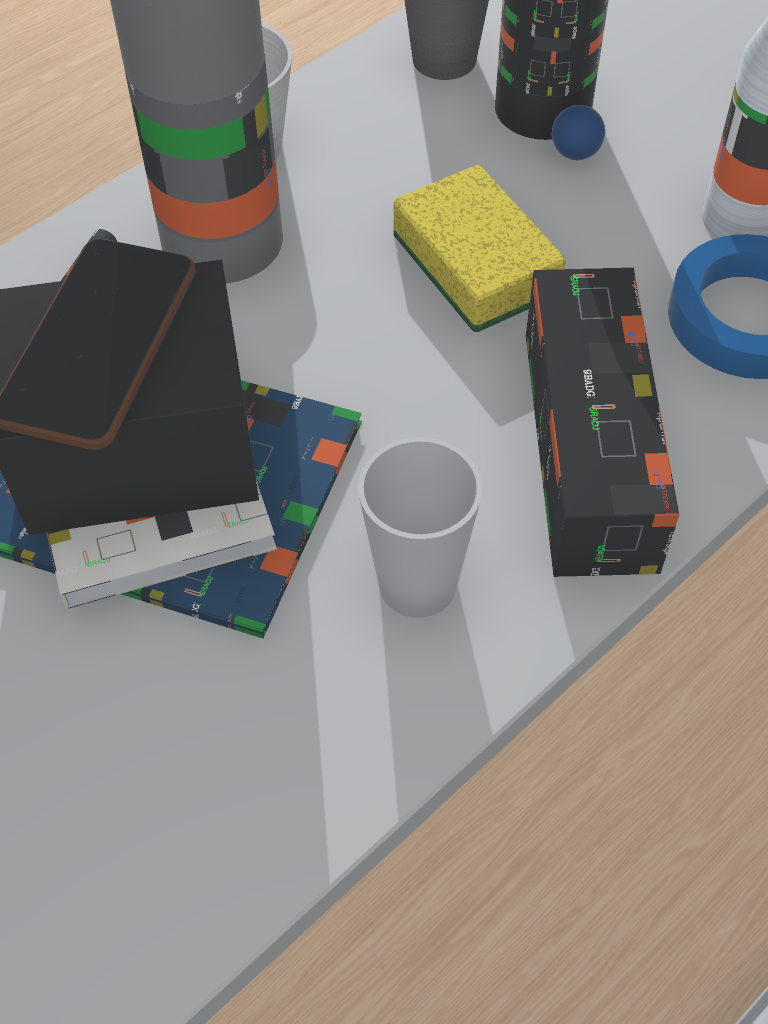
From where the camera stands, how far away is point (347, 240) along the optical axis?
94.1cm

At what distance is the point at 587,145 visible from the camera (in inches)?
37.81

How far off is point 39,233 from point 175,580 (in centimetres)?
32.7

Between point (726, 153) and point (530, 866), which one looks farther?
point (530, 866)

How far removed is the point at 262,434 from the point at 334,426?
0.05 m

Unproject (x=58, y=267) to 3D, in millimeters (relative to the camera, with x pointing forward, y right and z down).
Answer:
(929, -233, -175)

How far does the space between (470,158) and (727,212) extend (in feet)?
0.65

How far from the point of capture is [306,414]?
84.1cm

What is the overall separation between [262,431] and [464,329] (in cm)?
16.3

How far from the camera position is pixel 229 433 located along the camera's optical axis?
0.72 m

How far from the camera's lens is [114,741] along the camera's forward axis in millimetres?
725

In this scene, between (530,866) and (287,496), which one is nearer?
(287,496)

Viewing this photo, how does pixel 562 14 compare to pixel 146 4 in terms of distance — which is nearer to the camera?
pixel 146 4

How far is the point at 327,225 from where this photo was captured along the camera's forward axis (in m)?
0.95

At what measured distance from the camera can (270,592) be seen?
76.7 cm

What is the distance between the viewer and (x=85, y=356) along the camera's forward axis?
715 mm

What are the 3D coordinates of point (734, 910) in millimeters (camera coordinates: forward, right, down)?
(1330, 358, 407)
